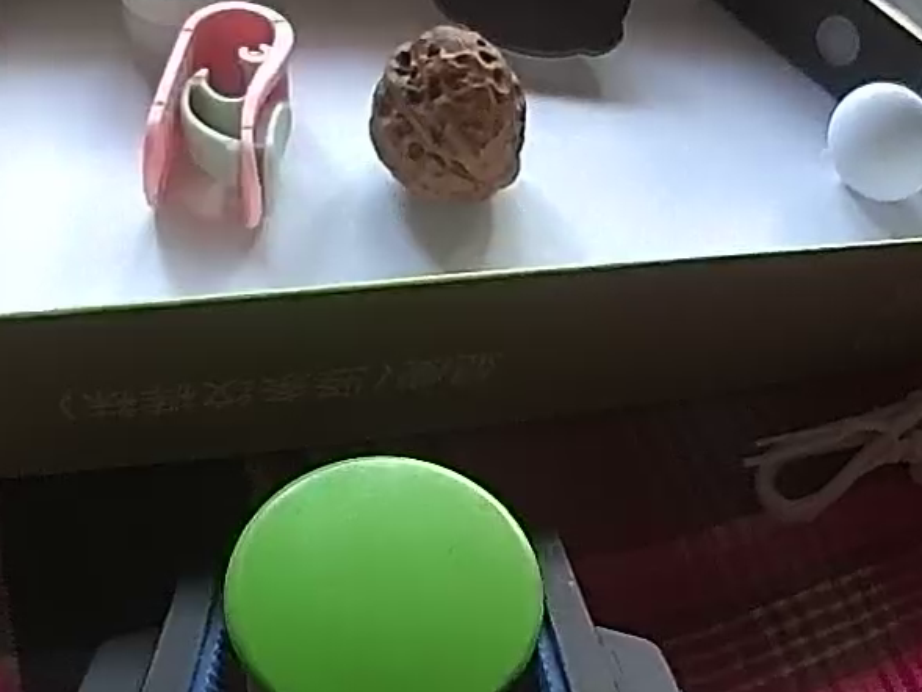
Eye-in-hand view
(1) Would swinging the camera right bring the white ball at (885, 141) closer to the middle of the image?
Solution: yes
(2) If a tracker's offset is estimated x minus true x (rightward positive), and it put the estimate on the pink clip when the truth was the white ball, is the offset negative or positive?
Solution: negative
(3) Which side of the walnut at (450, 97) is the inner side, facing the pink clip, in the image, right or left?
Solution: left
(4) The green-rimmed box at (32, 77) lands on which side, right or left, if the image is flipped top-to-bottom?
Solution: left
